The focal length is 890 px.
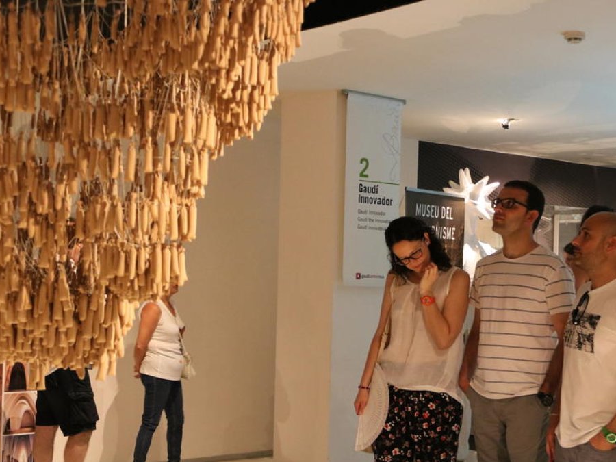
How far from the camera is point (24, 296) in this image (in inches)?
68.2

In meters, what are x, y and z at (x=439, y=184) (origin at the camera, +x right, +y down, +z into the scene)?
(1.31, -0.46, 8.89)

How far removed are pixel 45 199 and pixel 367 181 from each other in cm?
489

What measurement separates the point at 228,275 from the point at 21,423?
85.0 inches

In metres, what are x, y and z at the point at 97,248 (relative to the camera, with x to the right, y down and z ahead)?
(-0.42, 0.04, 1.75)

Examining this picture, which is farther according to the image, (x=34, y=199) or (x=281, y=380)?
(x=281, y=380)

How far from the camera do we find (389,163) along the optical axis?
661 cm

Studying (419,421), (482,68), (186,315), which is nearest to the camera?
(419,421)

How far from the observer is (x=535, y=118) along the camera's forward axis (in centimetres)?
733

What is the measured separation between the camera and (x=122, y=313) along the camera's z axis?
72.7 inches

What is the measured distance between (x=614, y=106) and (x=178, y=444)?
4.05 m

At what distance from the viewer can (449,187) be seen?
8.96 metres

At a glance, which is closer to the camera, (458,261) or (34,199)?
(34,199)

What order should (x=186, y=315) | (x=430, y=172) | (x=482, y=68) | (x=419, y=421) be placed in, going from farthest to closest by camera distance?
(x=430, y=172), (x=186, y=315), (x=482, y=68), (x=419, y=421)

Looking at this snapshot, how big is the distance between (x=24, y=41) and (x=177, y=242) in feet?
1.63

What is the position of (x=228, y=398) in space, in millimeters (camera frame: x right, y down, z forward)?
(-654, 1374, 7270)

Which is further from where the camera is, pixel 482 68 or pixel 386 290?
pixel 482 68

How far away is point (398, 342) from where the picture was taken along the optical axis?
4.07m

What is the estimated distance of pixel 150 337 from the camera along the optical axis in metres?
5.62

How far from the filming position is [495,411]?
3.88m

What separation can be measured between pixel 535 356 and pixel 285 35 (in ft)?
8.11

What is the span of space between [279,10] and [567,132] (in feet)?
22.0

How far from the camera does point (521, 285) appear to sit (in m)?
3.89
